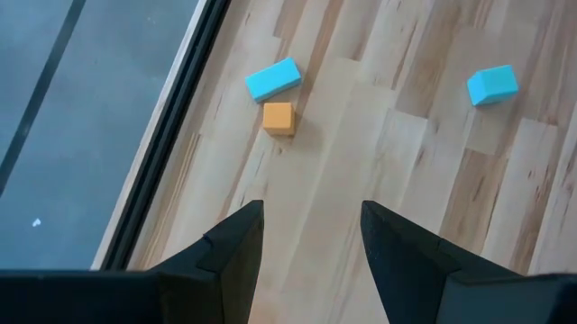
### Lateral offset, tool tip to the teal block at (273, 77)?
That's 31 millimetres to the left.

### Right or left: which way to slide the gripper toward the orange block at (279, 117)?
Going by the photo, left.

### Quick check: fingertips to the teal block at (273, 77), along the approach axis, how far?
Looks like 257 millimetres.

### Going 400 millimetres along the direction the fingers point: short of the orange block at (279, 117) still? True or false?
False.

